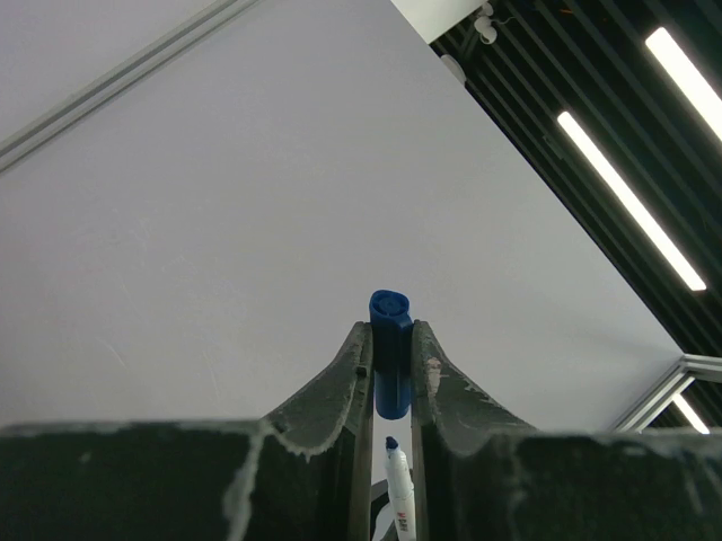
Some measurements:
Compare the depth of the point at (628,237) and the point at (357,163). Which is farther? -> The point at (628,237).
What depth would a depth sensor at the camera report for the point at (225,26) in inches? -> 34.6 inches.
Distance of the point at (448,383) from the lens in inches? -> 3.7 inches.
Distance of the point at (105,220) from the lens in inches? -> 32.9 inches.
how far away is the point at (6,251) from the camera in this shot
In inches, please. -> 32.4 inches.
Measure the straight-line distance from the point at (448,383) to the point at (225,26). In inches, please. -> 37.1 inches.
